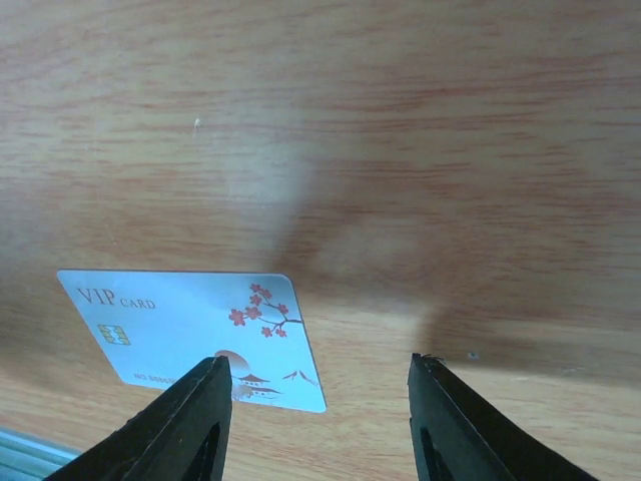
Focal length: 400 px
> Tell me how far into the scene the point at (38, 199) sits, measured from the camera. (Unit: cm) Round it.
Looks like 11 centimetres.
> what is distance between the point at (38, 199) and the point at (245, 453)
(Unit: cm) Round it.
12 centimetres or so.
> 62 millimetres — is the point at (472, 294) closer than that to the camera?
no
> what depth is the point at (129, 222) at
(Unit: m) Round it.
About 0.11 metres.
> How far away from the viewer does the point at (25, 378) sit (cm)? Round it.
I'd estimate 18 centimetres.
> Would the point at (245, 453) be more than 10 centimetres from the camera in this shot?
yes
